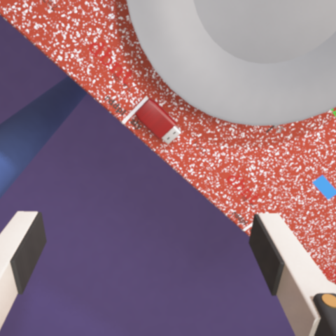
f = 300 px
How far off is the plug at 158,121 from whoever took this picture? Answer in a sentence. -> It's 0.28 meters away.
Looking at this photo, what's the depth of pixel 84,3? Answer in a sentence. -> It's 0.25 meters away.
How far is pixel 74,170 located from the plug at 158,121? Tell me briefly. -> Just about 1.05 meters.
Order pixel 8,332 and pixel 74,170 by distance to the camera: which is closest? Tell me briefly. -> Looks like pixel 74,170.
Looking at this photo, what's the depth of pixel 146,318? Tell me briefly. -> Maybe 1.68 meters.
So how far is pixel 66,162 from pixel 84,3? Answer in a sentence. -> My estimate is 1.06 meters.
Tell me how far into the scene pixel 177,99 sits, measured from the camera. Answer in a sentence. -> I'd estimate 0.29 meters.
